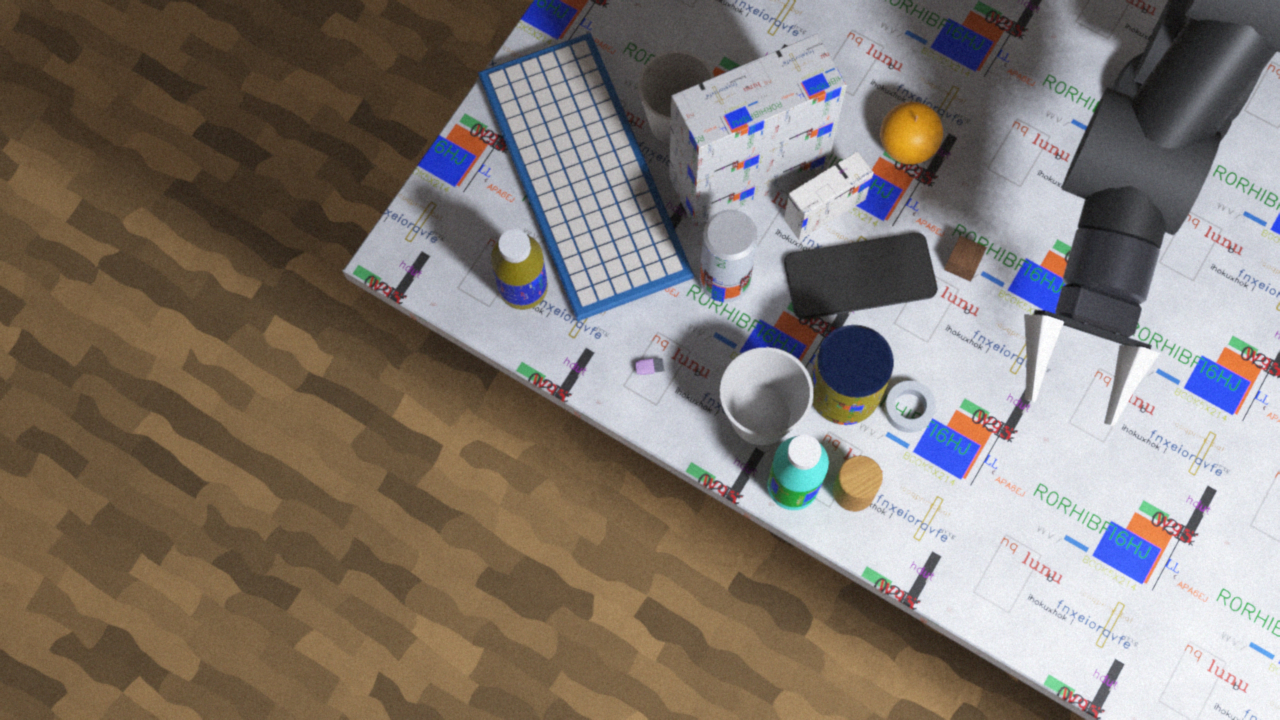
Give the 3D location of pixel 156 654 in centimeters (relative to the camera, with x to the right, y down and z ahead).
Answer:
(-71.3, 43.4, 262.2)

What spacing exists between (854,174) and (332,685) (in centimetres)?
123.6

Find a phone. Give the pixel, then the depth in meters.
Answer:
(860, 275), 1.847 meters

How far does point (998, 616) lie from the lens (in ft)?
5.74

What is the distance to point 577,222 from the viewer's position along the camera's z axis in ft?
6.09

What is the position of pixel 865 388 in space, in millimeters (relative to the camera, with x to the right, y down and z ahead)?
(216, 27, 1705)

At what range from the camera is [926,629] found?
262.6 centimetres

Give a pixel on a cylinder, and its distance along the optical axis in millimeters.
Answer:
(857, 483), 1724 millimeters

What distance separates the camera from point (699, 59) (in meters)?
1.83

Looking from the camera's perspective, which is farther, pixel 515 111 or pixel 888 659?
pixel 888 659

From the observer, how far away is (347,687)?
8.551ft

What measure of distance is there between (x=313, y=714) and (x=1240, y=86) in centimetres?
165.2

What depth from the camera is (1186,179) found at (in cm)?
152.2

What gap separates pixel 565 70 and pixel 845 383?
18.85 inches

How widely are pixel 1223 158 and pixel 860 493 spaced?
0.56 metres

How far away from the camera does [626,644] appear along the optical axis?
8.604 feet

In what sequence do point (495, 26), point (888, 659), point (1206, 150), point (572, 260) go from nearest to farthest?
point (1206, 150) → point (572, 260) → point (888, 659) → point (495, 26)

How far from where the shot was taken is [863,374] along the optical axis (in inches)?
67.29
